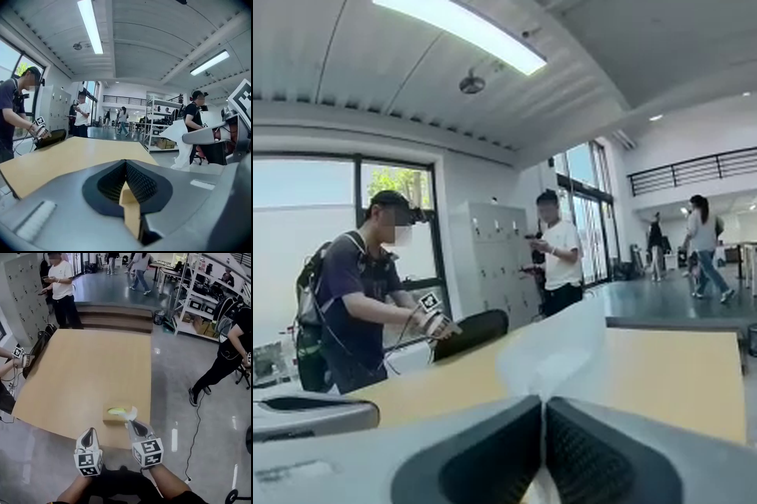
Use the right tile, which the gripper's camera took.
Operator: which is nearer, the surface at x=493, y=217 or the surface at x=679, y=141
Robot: The surface at x=493, y=217
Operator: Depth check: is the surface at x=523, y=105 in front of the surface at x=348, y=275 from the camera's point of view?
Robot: No
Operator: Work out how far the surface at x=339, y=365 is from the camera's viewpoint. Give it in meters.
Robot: 0.91 metres
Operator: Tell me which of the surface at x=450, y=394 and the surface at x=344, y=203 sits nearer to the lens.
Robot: The surface at x=450, y=394
